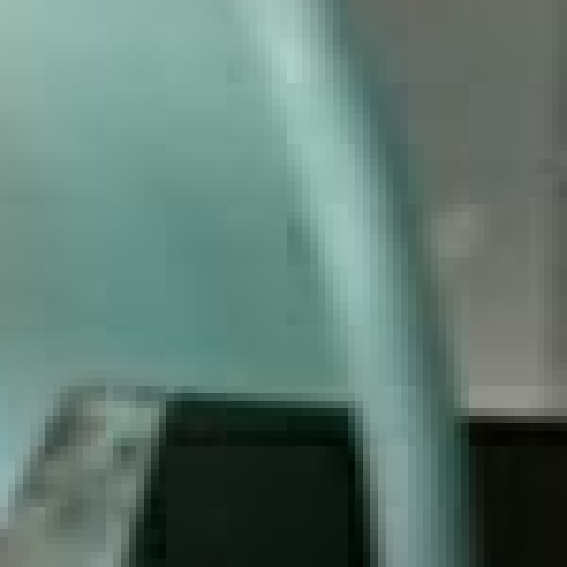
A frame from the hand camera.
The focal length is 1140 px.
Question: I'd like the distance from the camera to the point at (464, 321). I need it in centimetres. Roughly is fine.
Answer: 20 centimetres

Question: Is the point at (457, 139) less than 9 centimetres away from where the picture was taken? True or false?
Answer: false

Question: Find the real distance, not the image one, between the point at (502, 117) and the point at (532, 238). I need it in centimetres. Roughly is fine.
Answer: 2 centimetres

